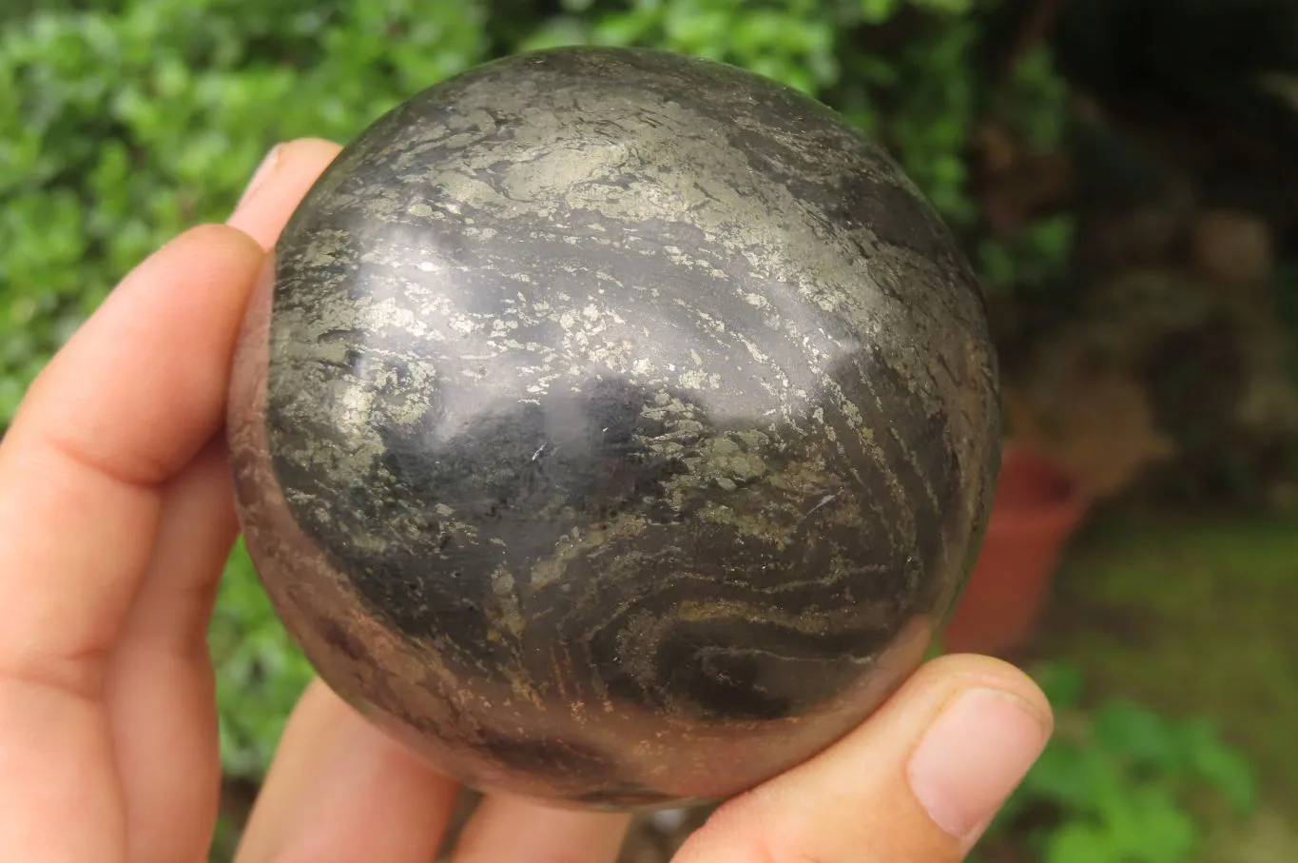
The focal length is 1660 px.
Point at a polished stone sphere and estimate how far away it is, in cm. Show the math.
Pixel: (612, 428)
Endpoints: (234, 376), (992, 480)
Apparent size = sqrt((992 - 234)^2 + (480 - 376)^2) = 765 px
Real size ≈ 7.2 cm
Distance from the camera = focal length * real size / apparent size = 1660 * 7.2 / 765 = 15.6 cm
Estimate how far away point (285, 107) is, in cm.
22.1
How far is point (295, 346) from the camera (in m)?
0.158
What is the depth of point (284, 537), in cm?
16.0
